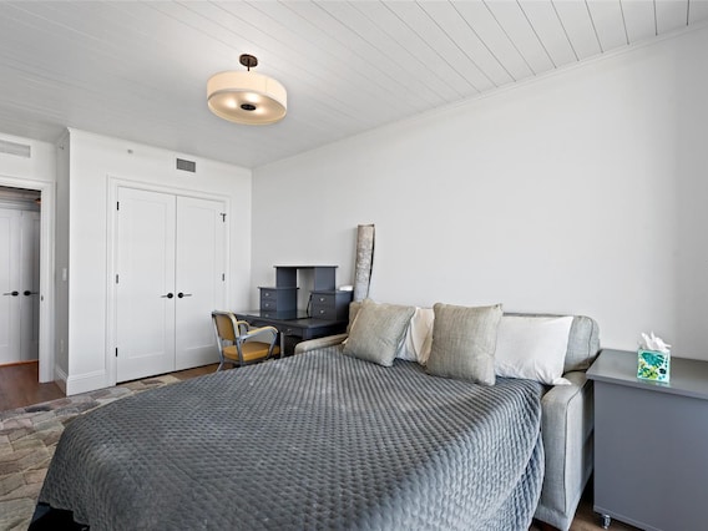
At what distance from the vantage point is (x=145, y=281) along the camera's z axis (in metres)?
4.38

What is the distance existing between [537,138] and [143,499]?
300 centimetres

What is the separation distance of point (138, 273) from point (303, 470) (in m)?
3.85

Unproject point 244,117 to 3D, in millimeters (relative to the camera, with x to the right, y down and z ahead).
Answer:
(-715, -970, 2507)

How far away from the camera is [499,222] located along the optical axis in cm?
292

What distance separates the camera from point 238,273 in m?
5.24

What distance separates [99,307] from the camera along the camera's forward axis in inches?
159

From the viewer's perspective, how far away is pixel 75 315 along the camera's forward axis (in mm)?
3885

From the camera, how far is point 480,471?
1457mm

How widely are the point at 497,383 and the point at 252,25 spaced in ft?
8.13

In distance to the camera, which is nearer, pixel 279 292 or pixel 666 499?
pixel 666 499

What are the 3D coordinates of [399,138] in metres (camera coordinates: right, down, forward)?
(0.43, -1.18, 3.56)

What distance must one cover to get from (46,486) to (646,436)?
8.85ft

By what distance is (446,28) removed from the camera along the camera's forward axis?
2.20m

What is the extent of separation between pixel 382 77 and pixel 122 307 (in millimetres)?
3598

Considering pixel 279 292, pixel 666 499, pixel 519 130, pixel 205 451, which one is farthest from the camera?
pixel 279 292

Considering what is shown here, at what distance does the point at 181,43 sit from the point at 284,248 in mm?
2706

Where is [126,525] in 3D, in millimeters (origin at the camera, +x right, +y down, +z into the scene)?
(-666, 761, 1122)

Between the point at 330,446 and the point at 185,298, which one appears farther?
the point at 185,298

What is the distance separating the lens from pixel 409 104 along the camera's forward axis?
3208mm

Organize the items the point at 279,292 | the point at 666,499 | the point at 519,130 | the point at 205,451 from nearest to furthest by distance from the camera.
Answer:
the point at 205,451, the point at 666,499, the point at 519,130, the point at 279,292

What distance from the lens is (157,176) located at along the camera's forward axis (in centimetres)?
445

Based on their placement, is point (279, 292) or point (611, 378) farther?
point (279, 292)
